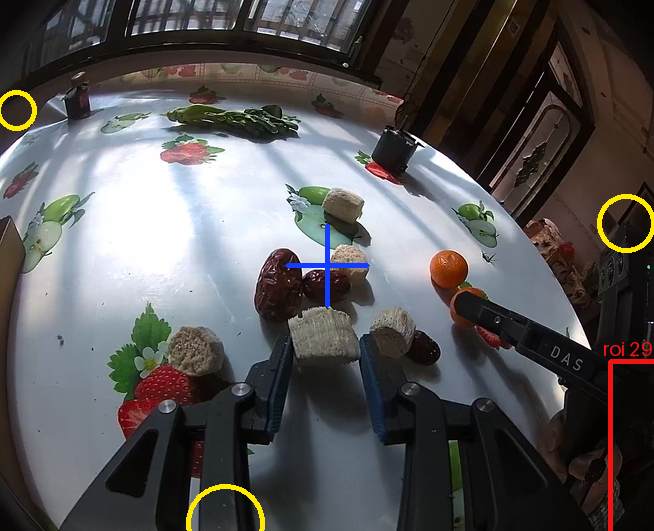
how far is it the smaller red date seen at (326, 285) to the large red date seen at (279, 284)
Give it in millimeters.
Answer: 33 millimeters.
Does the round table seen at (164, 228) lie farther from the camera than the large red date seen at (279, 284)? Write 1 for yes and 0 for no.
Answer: 1
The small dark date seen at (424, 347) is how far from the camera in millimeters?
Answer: 147 millimeters.
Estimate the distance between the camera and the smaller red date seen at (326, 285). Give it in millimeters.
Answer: 149 millimeters.
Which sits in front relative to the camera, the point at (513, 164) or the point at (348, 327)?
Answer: The point at (348, 327).
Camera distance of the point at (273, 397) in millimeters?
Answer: 76 millimeters.
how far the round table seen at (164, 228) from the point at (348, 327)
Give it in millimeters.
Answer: 144 millimeters.
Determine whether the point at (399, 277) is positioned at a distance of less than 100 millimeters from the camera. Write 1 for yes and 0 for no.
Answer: 0
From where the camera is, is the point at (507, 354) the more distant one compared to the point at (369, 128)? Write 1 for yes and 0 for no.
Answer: 0
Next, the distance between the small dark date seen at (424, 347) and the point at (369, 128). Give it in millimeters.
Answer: 517 millimeters.
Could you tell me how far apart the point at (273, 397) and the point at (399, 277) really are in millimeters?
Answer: 153 millimeters.
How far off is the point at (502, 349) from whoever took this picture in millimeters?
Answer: 190 millimeters.
